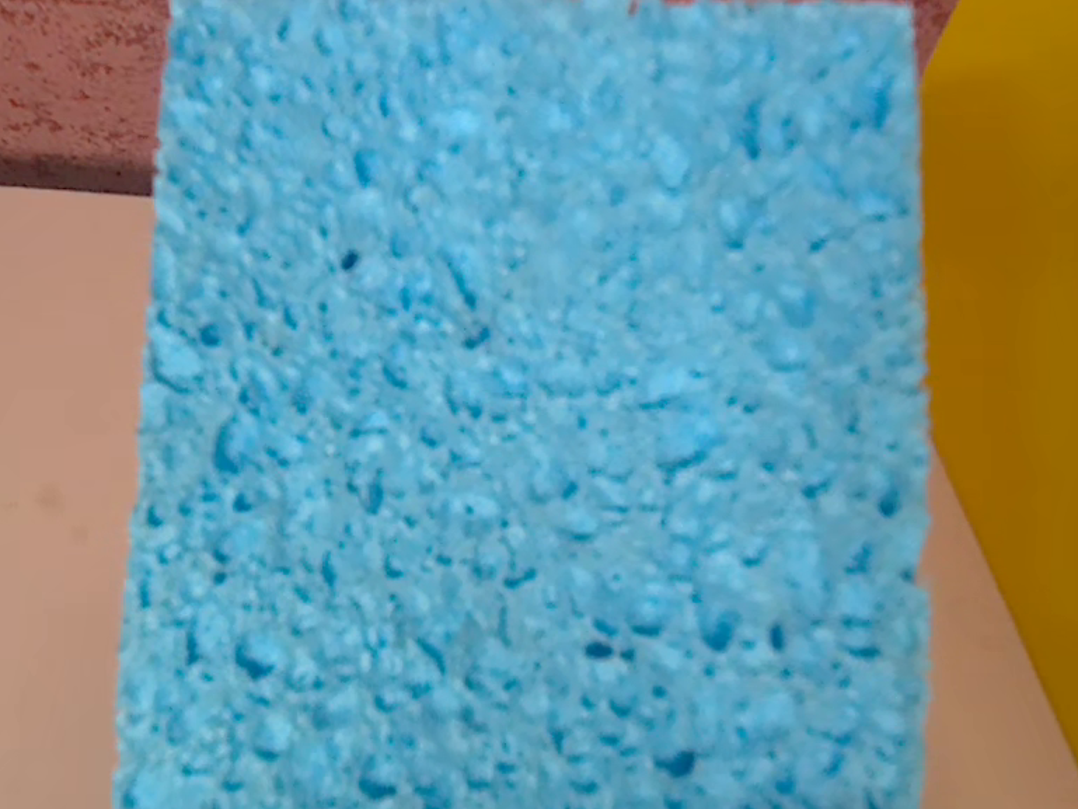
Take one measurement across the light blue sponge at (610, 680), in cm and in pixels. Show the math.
Actual size ≈ 7.2 cm
Edge pixels: (123, 663), (925, 692)
Apparent size = √((925 − 123)² + (692 − 663)²) = 803 px
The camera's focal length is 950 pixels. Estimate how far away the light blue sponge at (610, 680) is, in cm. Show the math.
Distance = focal length × actual size ÷ apparent size = 950 × 7.2 ÷ 803 = 8.5 cm
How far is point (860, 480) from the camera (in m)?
0.087
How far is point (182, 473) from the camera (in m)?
0.085
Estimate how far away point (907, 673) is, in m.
0.086
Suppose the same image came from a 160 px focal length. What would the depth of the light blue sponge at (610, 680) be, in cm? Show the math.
Distance = focal length × actual size ÷ apparent size = 160 × 7.2 ÷ 803 = 1.4 cm
